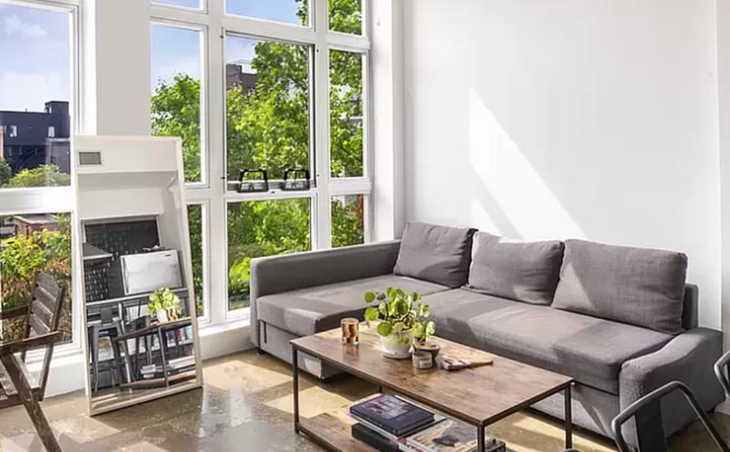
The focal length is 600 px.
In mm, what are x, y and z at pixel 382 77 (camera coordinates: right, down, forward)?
(147, -1401, 5587)

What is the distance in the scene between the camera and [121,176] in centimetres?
373

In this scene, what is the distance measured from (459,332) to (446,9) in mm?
2865

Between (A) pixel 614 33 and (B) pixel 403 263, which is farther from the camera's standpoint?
(B) pixel 403 263

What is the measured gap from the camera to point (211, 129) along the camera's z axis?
4528 millimetres

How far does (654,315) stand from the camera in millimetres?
3684

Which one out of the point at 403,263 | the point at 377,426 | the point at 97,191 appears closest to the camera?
the point at 377,426

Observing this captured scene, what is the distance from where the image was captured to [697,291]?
3849 millimetres

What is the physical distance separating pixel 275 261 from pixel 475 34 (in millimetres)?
2469

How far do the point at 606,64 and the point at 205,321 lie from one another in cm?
346

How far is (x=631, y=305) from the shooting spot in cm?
376

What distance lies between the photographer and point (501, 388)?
106 inches

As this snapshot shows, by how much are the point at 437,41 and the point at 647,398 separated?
4126 millimetres

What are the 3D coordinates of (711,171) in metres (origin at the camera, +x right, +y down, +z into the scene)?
(2.04, -0.33, 3.81)

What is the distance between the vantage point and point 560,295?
4105 mm

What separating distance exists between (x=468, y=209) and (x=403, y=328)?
2275 mm

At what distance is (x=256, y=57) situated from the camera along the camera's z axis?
4.85 meters

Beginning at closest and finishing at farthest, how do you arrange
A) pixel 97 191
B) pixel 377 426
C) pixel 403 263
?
pixel 377 426
pixel 97 191
pixel 403 263

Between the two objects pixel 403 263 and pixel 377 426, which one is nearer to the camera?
pixel 377 426

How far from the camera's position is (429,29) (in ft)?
17.4

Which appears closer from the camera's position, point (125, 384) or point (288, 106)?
point (125, 384)

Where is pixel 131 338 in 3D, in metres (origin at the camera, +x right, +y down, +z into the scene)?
(-1.46, 0.70, 3.60)

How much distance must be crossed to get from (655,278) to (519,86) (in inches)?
69.5
